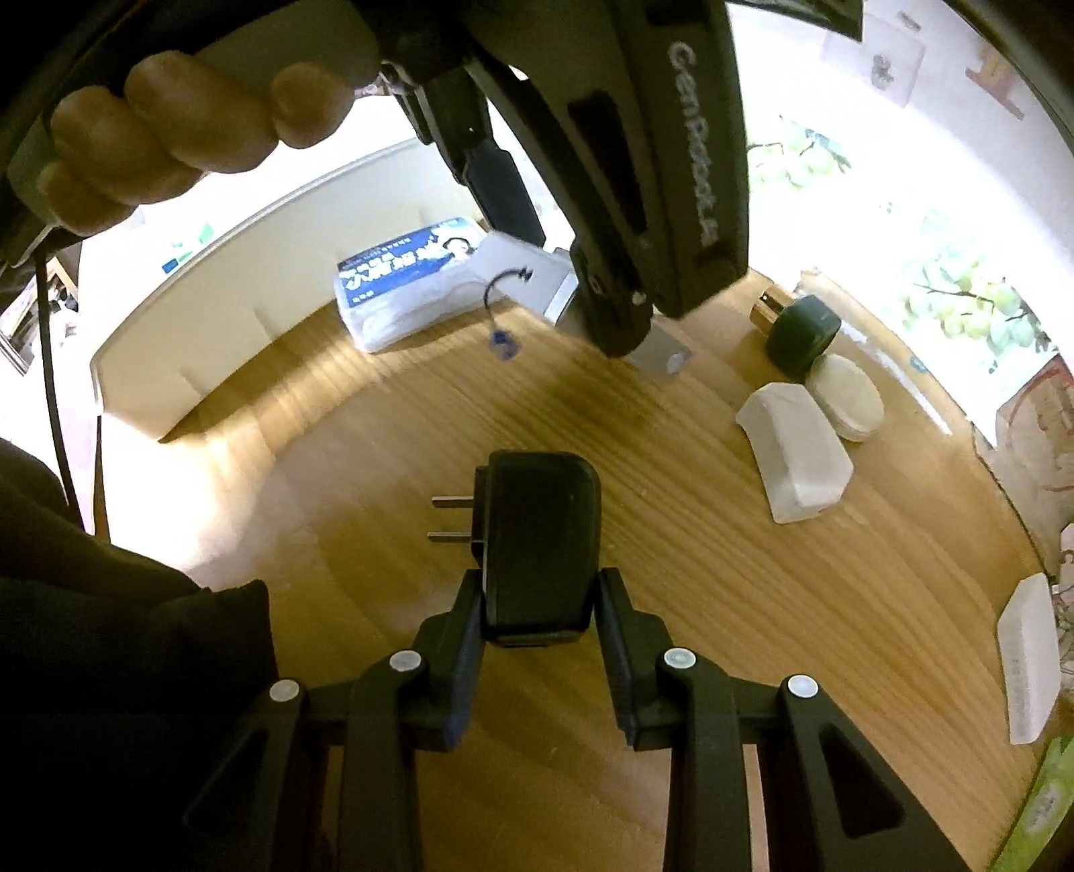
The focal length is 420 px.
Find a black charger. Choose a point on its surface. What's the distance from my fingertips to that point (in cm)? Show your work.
Where the fingertips would meet: pixel (547, 588), depth ≈ 12.9 cm
Black charger: pixel (535, 528), depth ≈ 10.9 cm
Forward = object depth − fingertip depth = 10.9 − 12.9 = -2.0 cm
Right of the fingertips ≈ -0.3 cm
Down from the fingertips ≈ -2.2 cm
Straight-line distance = √(forward² + right² + down²) = √((-2.0)² + (-0.3)² + (-2.2)²) = 3.0 cm
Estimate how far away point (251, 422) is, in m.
0.185
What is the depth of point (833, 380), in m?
0.174
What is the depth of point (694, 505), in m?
0.165
